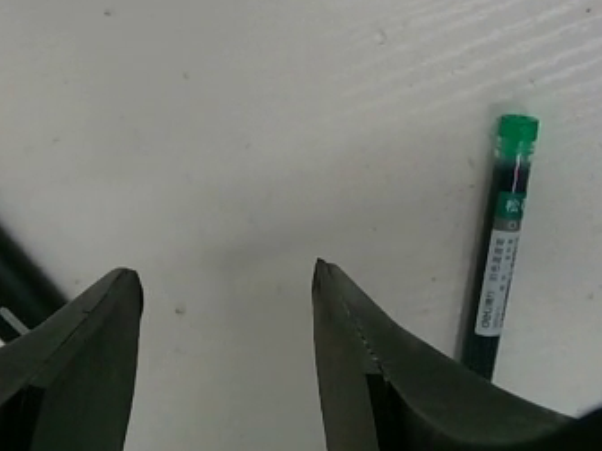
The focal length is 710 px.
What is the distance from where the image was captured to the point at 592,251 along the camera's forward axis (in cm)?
19.3

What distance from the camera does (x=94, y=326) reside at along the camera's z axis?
104 millimetres

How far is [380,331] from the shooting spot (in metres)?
0.10

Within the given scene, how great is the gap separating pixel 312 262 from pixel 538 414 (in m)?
0.13

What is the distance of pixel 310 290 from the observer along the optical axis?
0.688ft

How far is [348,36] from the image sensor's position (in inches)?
7.29

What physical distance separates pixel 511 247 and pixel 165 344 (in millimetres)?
108

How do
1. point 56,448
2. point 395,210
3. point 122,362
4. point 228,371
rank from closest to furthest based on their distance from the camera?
point 56,448
point 122,362
point 395,210
point 228,371

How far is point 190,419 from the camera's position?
0.23 meters

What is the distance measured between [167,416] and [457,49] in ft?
0.47

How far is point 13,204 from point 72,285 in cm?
3.2

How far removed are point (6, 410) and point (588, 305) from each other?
165mm

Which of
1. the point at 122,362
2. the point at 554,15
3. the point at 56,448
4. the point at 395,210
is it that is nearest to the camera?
the point at 56,448

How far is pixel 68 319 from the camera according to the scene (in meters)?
0.11

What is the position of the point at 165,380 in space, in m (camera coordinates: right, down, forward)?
(-0.044, 0.050, 0.227)

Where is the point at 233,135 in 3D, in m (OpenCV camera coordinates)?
(-0.019, -0.026, 0.198)

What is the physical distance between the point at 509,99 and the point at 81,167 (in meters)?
0.12

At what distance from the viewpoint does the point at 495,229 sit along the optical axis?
188 mm

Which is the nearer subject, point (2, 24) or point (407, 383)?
point (407, 383)

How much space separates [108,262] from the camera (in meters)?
0.22

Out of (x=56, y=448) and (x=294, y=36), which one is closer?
(x=56, y=448)

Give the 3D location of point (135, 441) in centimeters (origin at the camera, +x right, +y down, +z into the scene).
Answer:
(-5.6, 7.2, 23.7)
